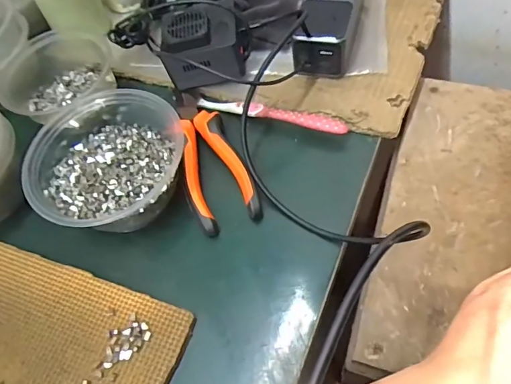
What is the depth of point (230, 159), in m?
0.404
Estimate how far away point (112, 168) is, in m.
0.372
